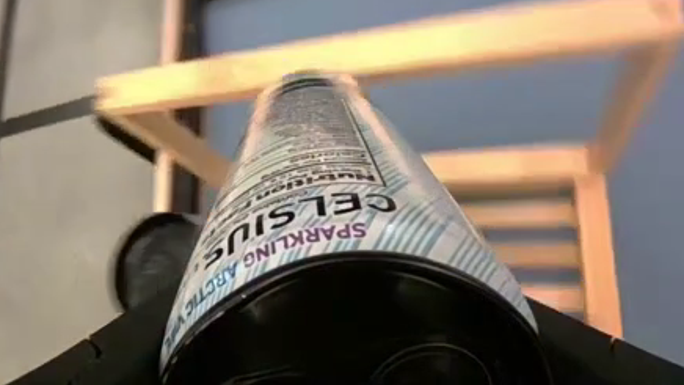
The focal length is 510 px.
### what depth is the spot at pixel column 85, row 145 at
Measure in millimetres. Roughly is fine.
1416 mm

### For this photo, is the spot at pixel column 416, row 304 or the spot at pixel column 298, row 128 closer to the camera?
the spot at pixel column 416, row 304

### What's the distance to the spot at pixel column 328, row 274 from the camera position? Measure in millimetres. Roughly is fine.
67 mm

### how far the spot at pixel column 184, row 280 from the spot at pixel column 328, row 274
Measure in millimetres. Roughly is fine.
29 mm

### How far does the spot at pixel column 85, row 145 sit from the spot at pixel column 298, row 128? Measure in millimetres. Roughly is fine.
1499 mm

